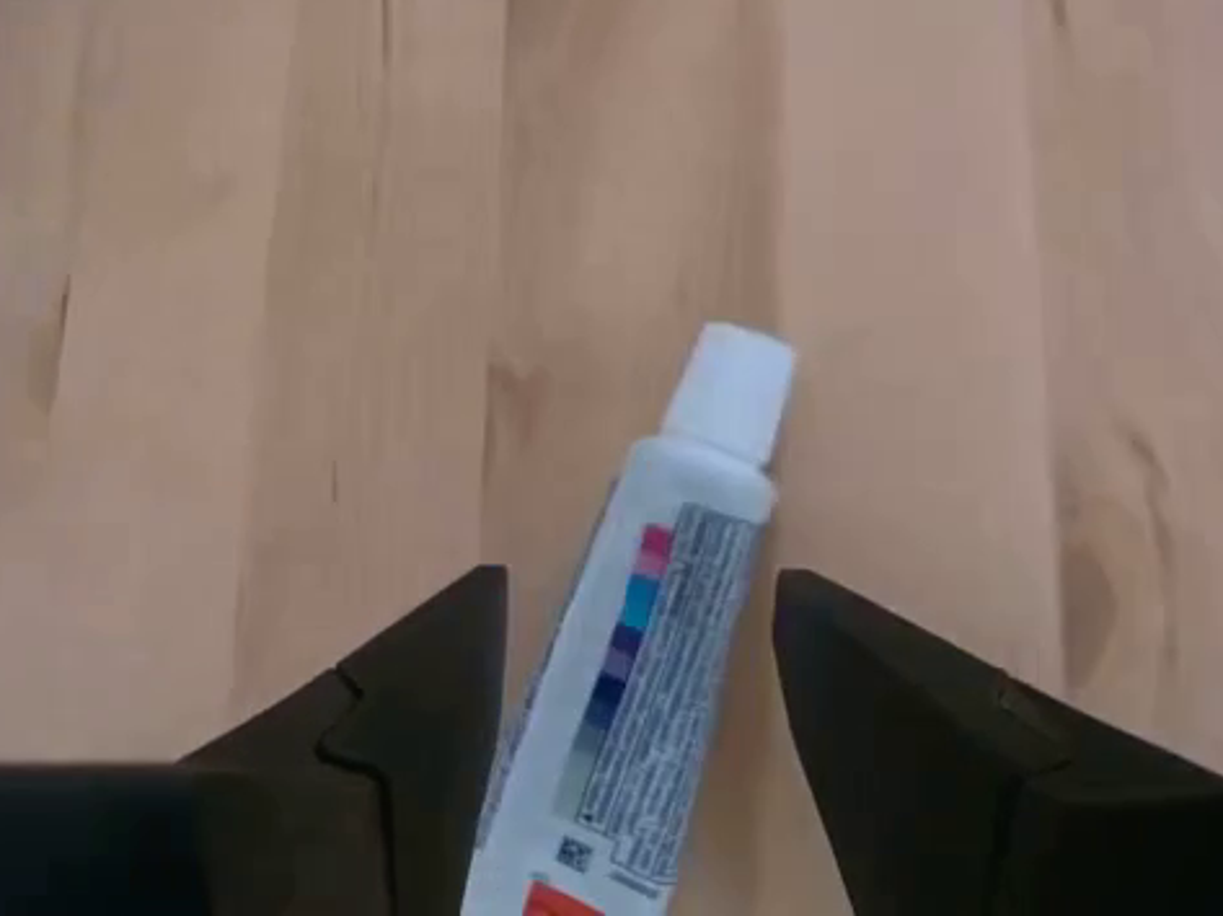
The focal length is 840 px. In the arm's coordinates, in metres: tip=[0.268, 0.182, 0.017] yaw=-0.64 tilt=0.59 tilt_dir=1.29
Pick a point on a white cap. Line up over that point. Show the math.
White cap: at (733, 394)
Spot straight below the gripper: (671, 601)
Offset right in the image ≈ 0.010 m
Offset up in the image ≈ 0.030 m
Image right, in the arm's axes = (cos(yaw), sin(yaw)) = (cos(-0.64), sin(-0.64)) = (0.802, -0.597)
Image up, in the arm's axes = (-sin(yaw), cos(yaw)) = (0.597, 0.802)
Move = offset right × image right + offset up × image up = 0.010 × (0.802, -0.597) + 0.030 × (0.597, 0.802) = (0.026, 0.018) m
Target = tip + move = (0.268, 0.182) + (0.026, 0.018) = (0.294, 0.200) m
Distance to move = √(0.026² + 0.018²) = 0.032 m
Lined up to begin with (within 0.02 m)? 0.032 ≥ 0.02, so no
